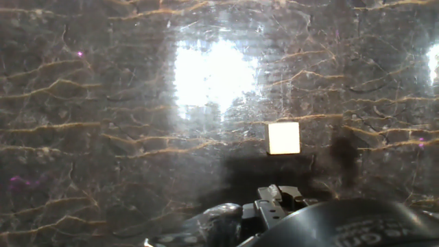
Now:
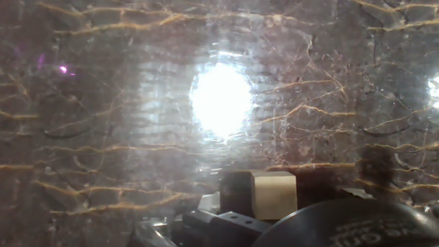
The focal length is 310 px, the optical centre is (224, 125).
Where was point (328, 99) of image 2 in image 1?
[323, 65]
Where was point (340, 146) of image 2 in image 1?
[332, 101]
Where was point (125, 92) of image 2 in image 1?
[166, 64]
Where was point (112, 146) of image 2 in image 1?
[160, 106]
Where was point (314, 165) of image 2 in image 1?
[312, 116]
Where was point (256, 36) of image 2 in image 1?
[266, 17]
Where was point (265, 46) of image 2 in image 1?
[273, 24]
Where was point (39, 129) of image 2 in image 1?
[102, 94]
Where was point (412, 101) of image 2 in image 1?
[388, 65]
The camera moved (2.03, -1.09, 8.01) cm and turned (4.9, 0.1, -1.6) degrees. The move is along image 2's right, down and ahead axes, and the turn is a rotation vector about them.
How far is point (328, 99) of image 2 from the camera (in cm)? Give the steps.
Same point in image 1: (323, 65)
Lens distortion: small
With the camera's turn undone = (323, 65) rotated by (-4.9, -0.1, 1.6) degrees = (322, 95)
Shift in x = 322 - 328 = -6 px, too small to triangulate
Depth by eye: about 25.2 cm
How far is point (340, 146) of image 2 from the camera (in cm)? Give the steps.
Same point in image 1: (332, 101)
Lens distortion: small
With the camera's turn undone = (332, 101) rotated by (-4.9, -0.1, 1.6) degrees = (331, 131)
Shift in y = 131 - 146 = -15 px
Pixels from centre = 131 - 125 = 6 px
Depth = (focal length * move down - pixels from centre * move ahead) / shift = (310 * (-1.09) - 6 * 8.01) / (-15) = (-337.9 - 48.06) / (-15) = -385.96 / (-15) = 25.7 cm
